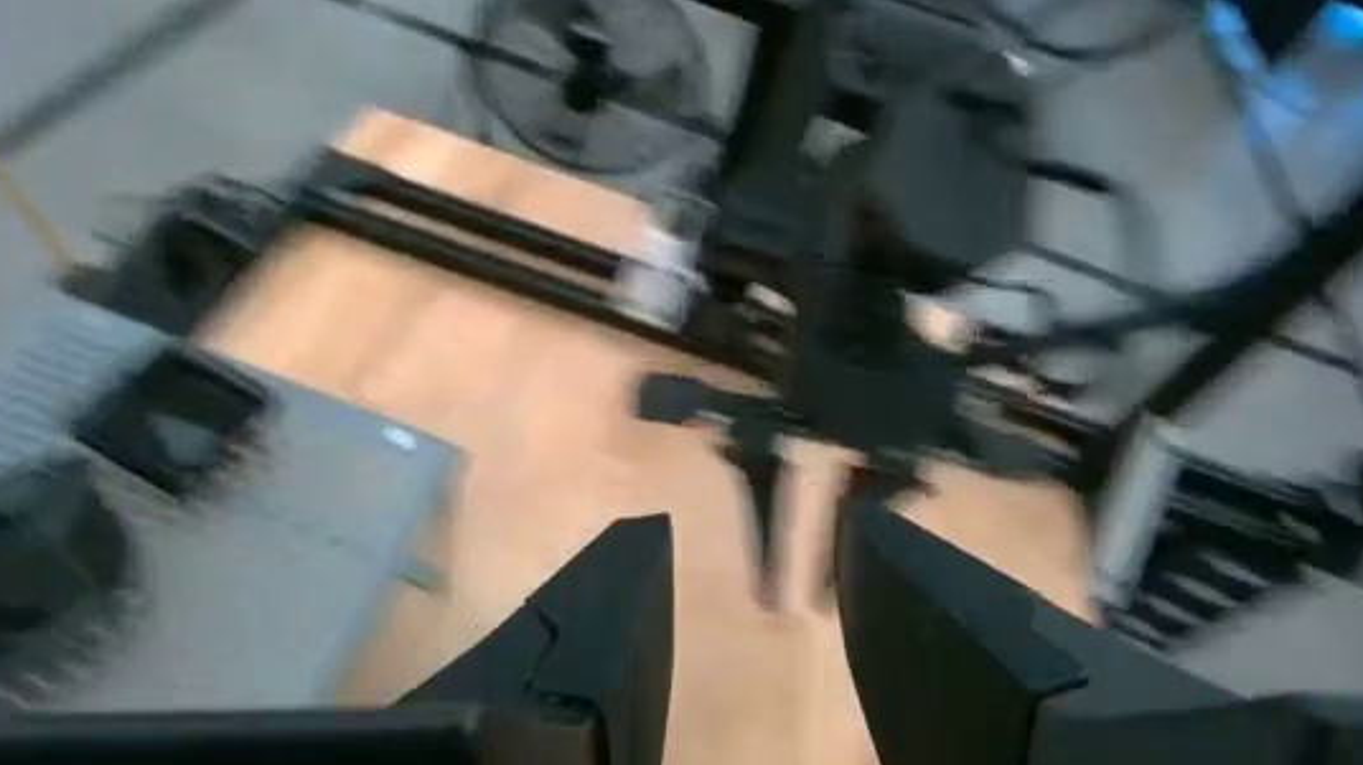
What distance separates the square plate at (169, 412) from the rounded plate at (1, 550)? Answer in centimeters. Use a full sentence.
distance from the square plate at (169, 412) to the rounded plate at (1, 550) is roughly 9 cm
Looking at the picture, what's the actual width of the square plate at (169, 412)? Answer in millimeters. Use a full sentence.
The true width of the square plate at (169, 412) is 63 mm.
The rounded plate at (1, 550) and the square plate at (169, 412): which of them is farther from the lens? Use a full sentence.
Comparing how far the rounded plate at (1, 550) and the square plate at (169, 412) are from the camera, the farther is the square plate.
